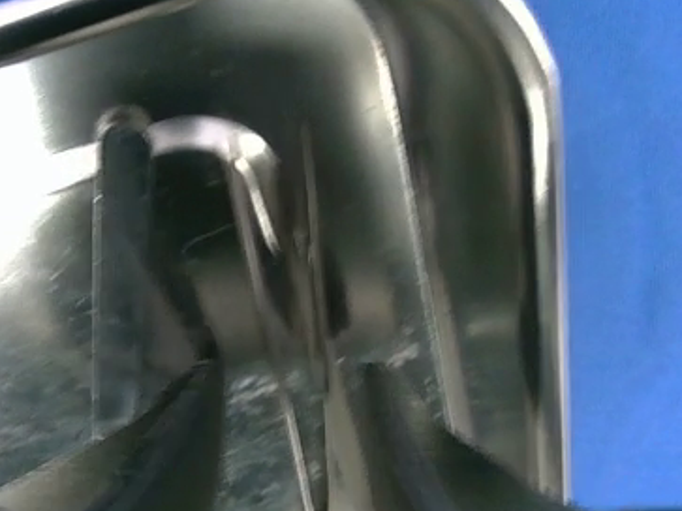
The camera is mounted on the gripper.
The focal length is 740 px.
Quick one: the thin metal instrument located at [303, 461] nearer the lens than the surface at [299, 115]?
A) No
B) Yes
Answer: A
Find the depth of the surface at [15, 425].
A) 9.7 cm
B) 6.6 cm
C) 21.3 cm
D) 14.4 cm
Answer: D
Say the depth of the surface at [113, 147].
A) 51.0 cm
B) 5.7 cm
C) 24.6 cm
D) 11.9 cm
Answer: D
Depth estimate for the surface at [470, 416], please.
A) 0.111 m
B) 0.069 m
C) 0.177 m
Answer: C
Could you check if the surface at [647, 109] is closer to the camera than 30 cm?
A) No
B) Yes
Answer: B
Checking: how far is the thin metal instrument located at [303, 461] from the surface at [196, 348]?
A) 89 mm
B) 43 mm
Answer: B
